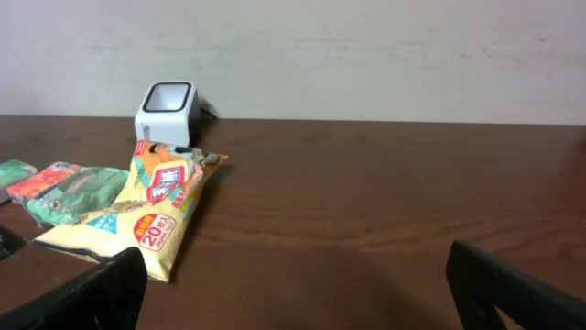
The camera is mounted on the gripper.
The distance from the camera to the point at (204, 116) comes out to 25.0 in.
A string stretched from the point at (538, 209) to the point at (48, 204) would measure 23.2 in.
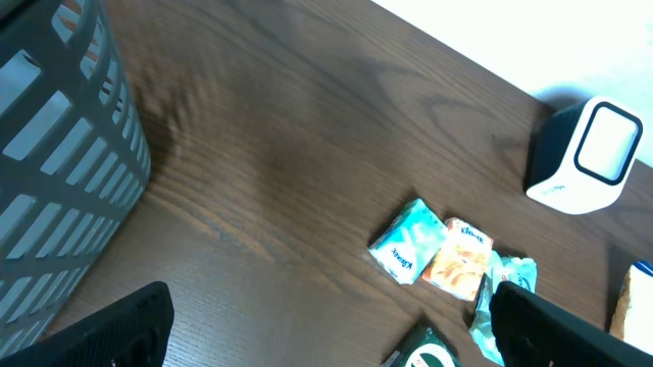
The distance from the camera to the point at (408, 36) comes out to 17.1 in.
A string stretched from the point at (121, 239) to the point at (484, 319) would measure 14.6 in.
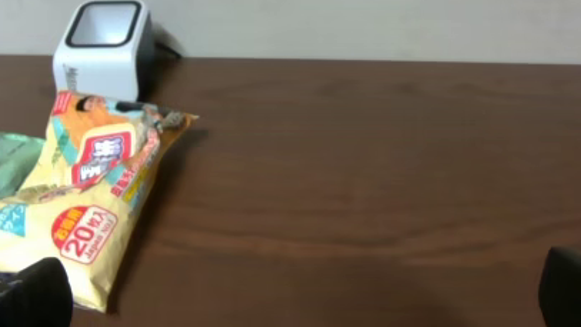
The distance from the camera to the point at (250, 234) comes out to 13.5 in.
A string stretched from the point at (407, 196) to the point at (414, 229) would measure 1.5 in.
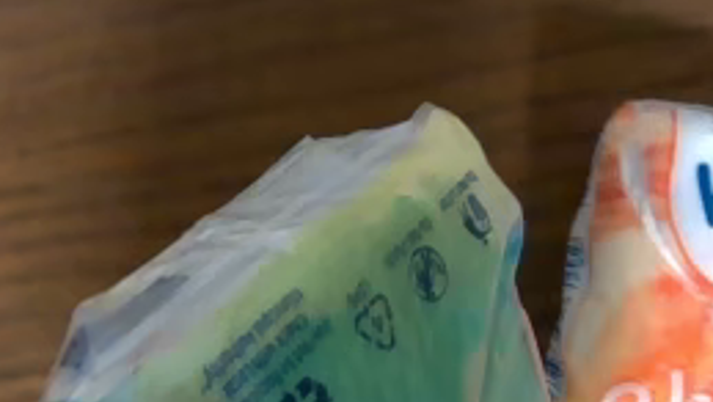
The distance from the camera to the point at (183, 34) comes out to 6.0 in.
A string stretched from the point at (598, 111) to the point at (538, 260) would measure 1.0 in.
